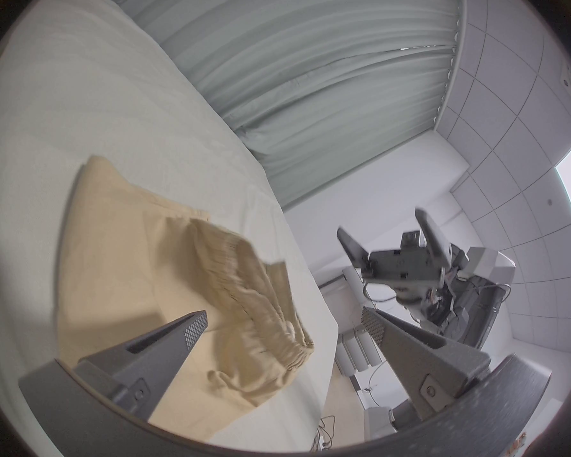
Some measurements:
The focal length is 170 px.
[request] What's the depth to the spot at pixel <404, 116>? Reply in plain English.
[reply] I'd estimate 141.9 cm.
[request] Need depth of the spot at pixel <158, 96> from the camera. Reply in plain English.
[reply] That's 29.2 cm.
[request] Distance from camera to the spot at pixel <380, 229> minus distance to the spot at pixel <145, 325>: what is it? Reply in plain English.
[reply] 187.3 cm farther.
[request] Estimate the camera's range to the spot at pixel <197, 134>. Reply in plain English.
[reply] Maybe 43.9 cm.
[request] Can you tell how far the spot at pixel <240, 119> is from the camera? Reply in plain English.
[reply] Looks like 100.6 cm.
